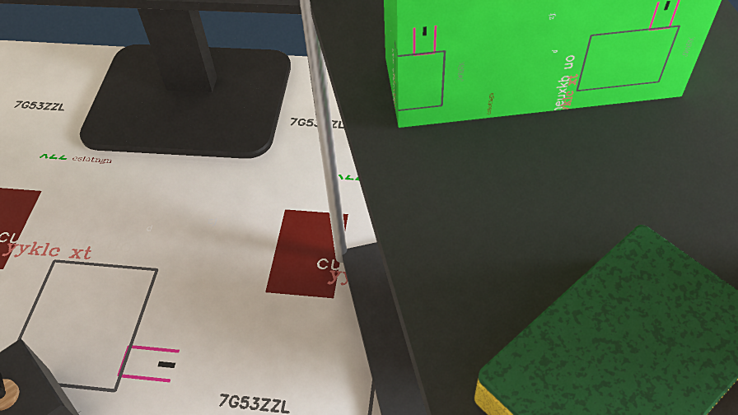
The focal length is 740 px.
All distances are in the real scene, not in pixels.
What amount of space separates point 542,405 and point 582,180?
0.14 meters

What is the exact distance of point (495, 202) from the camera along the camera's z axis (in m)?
0.37

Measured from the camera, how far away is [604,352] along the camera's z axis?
0.944 ft

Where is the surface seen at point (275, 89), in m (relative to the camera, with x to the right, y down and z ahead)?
(-0.108, -0.137, 0.854)

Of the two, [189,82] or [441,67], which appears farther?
[189,82]

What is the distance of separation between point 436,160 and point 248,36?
1.63 meters

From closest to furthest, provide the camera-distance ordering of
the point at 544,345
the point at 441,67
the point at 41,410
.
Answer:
the point at 544,345 < the point at 441,67 < the point at 41,410

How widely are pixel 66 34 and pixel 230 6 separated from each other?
141.2cm

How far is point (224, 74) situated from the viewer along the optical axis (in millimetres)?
873

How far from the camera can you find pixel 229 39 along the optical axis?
1920 mm

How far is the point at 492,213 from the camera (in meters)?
0.36

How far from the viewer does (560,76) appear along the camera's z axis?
38.3cm

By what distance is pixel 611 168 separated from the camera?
0.38 meters

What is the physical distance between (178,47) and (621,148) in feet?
1.83

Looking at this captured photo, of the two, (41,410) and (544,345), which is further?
(41,410)

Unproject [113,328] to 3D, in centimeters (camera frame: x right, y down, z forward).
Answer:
(-23.8, 11.2, 68.6)

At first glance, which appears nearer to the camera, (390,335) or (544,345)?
(544,345)

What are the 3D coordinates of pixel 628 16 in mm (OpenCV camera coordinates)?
(125, -92, 356)

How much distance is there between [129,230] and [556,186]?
0.51m

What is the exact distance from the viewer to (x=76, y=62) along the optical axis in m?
0.91

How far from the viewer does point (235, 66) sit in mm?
881

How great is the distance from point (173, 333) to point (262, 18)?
1432 mm

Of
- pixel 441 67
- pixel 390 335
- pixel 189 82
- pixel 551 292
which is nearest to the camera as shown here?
pixel 551 292
